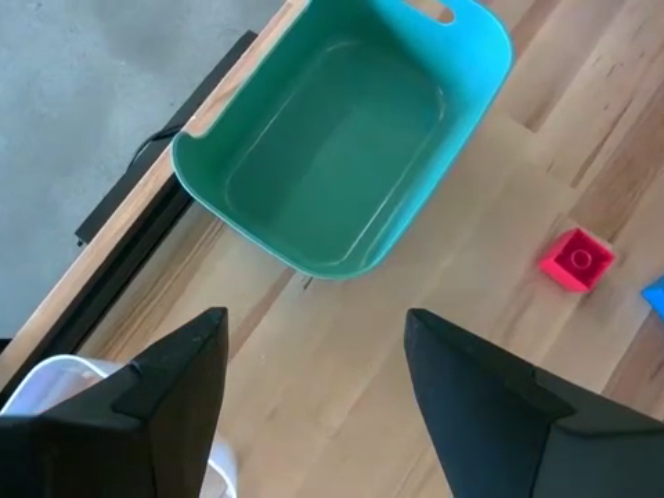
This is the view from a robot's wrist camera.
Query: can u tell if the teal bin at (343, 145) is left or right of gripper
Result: right
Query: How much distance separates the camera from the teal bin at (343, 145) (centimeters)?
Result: 34.1 centimeters
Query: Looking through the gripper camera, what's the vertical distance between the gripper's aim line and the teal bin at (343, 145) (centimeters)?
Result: 1.6 centimeters up
